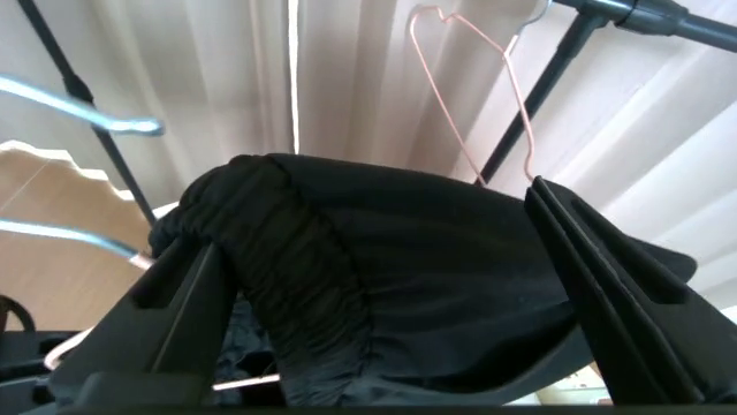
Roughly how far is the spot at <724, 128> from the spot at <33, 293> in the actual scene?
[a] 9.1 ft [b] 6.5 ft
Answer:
b
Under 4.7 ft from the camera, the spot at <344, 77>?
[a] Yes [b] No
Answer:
a
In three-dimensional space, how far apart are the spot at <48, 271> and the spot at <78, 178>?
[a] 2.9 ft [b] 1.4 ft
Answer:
b
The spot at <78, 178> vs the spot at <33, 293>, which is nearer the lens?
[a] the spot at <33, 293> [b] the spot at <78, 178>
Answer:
a
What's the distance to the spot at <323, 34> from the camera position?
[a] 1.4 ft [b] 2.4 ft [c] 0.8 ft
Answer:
b
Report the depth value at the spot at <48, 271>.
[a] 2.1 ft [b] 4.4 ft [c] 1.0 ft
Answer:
b
